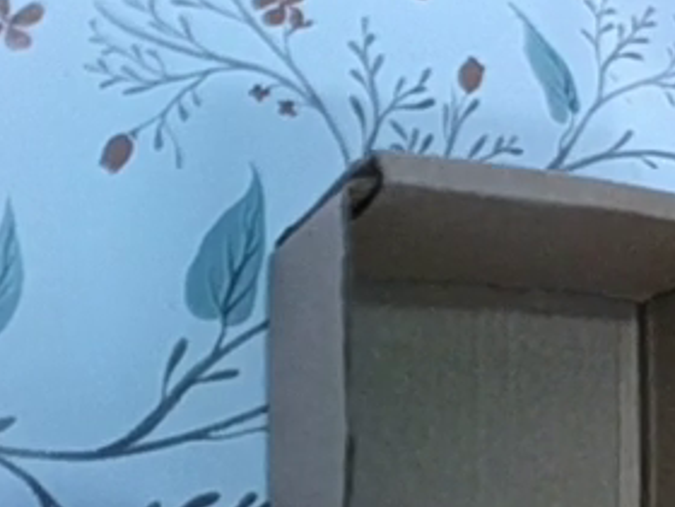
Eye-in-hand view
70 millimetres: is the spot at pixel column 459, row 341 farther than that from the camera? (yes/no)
Yes
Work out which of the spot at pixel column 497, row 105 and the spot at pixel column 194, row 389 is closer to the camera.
The spot at pixel column 194, row 389
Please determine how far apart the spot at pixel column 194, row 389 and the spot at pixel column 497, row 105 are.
About 96 millimetres
